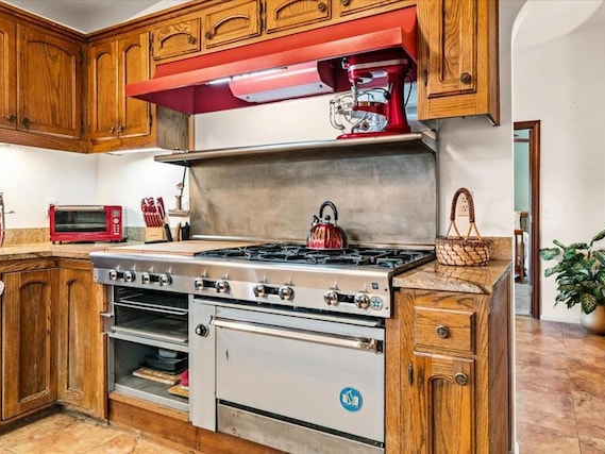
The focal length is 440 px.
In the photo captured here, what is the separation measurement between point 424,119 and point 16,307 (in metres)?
2.14

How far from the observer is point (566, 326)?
4.27 m

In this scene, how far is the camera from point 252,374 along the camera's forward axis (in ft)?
5.84

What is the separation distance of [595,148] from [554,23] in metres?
1.27

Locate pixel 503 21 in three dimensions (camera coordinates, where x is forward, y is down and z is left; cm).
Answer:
(190, -89, -87)

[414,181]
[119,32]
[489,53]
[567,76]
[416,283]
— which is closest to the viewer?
[416,283]

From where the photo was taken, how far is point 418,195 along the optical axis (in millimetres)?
2105

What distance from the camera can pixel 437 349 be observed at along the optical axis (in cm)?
140

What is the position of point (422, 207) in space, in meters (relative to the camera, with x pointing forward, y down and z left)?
(2.10, -0.09, -0.57)

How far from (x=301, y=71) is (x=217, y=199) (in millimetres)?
971

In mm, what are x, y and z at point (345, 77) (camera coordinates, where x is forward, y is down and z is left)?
(2192, -748, -213)

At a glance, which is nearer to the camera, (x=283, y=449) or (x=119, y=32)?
(x=283, y=449)

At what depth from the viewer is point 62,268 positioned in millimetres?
2373

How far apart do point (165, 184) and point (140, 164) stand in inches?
10.6

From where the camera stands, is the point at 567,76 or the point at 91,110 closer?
the point at 91,110

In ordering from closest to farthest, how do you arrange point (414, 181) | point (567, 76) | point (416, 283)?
point (416, 283), point (414, 181), point (567, 76)

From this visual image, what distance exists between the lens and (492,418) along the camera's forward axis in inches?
56.0

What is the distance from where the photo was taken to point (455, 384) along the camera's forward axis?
1372 millimetres

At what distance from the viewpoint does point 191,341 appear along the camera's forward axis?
1.93m

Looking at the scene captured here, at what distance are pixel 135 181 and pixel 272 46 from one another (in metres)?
1.47

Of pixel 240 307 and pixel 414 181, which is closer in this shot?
pixel 240 307

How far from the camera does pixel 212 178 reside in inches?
106

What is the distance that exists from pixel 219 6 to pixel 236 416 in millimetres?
1991
